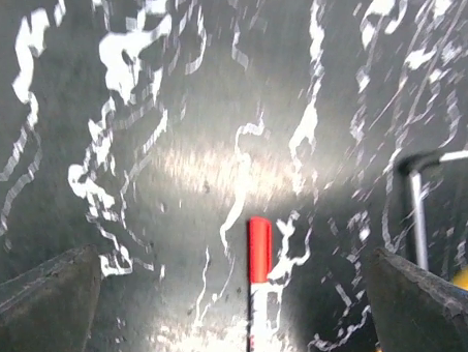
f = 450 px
<question>How far must the fingertips go to be at the red-capped marker at pixel 256,343 (m)? Reply in plain English.</question>
<answer>It's 0.161 m.</answer>
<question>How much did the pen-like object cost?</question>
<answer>Can't tell from the photo.</answer>
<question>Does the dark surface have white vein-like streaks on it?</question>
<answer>Yes, it does.</answer>
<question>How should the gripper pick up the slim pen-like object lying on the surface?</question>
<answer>Close the jaws gently across its narrow sides.</answer>
